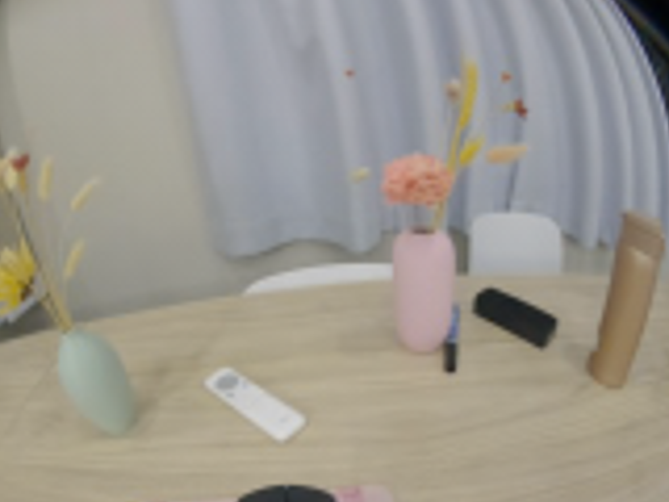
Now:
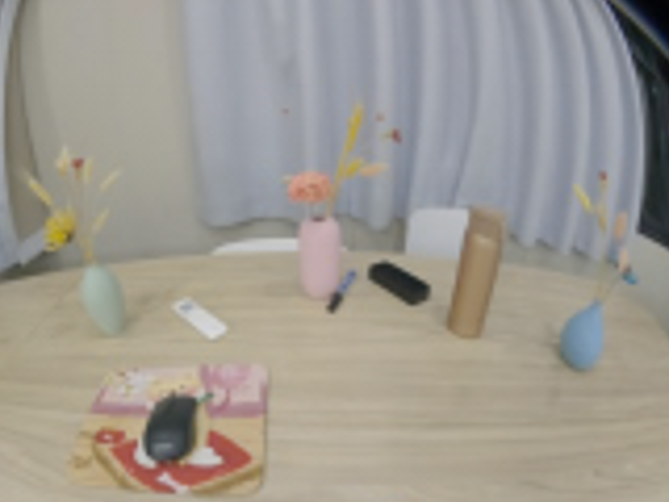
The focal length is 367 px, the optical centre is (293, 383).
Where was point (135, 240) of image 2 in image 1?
[142, 283]
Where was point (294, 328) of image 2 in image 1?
[407, 406]
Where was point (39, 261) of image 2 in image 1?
[27, 317]
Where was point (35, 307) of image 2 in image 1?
[18, 383]
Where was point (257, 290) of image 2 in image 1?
[327, 345]
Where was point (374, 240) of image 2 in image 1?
hidden
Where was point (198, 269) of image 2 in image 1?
[232, 318]
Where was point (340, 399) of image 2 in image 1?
out of view
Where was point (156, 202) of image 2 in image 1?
[162, 235]
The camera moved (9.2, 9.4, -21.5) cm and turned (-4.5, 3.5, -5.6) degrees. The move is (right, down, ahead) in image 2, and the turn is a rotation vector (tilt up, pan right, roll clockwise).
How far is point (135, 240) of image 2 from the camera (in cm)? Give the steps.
Same point in image 1: (142, 283)
Lens distortion: too large to triangulate
Depth by eye: about 120.9 cm
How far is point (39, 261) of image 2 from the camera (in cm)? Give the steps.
Same point in image 1: (27, 317)
Lens distortion: too large to triangulate
Depth by eye: about 123.7 cm
